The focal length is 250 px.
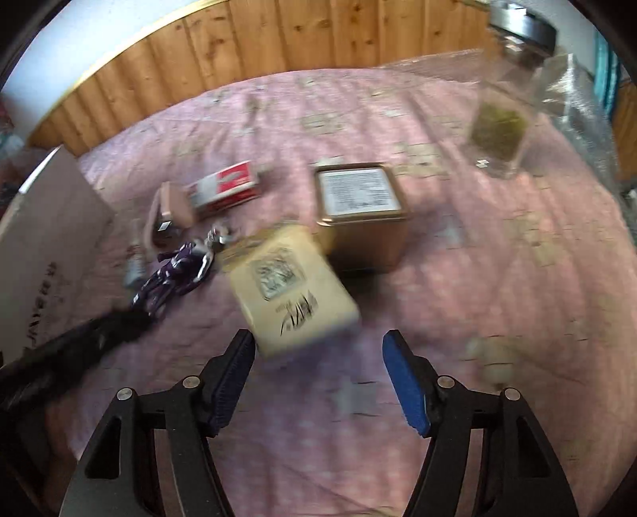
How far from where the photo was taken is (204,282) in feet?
0.515

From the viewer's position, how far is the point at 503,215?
161mm

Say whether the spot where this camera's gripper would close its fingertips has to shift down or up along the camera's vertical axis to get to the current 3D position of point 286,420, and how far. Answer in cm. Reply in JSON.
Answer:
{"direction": "down", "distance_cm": 4.3}

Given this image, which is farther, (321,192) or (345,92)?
(345,92)

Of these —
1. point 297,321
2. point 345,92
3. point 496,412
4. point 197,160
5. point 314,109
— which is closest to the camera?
point 496,412

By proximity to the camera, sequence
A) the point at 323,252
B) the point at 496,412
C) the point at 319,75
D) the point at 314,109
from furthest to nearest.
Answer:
the point at 319,75, the point at 314,109, the point at 323,252, the point at 496,412

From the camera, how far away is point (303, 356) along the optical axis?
12.8 cm

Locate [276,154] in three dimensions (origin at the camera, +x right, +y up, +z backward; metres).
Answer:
(-0.041, 0.114, -0.221)

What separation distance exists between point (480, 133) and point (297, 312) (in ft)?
0.794

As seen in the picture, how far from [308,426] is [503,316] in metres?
0.135

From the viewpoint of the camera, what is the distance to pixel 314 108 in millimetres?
271

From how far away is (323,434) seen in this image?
0.106m

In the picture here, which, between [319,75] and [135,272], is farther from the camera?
[319,75]

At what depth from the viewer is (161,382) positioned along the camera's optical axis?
12.3 centimetres

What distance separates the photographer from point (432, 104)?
268mm

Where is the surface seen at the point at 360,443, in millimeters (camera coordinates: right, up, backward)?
(21, -89, -101)

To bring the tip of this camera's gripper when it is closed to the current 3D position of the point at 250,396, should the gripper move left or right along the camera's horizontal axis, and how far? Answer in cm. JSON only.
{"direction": "left", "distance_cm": 3.9}

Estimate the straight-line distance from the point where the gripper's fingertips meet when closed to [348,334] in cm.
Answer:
1.6

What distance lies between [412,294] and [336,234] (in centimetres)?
6.1

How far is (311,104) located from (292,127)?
0.071 meters

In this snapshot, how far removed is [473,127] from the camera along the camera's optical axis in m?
0.184

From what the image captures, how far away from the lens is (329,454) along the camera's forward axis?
9.9cm

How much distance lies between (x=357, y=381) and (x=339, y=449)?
0.039 m

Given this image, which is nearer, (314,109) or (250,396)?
(250,396)

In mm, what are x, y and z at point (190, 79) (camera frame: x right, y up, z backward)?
(-276, 408, -351)

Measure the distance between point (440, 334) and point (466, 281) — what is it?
0.041m

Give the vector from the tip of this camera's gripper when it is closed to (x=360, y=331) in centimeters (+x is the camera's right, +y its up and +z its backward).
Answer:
(2.2, 0.2, -0.3)
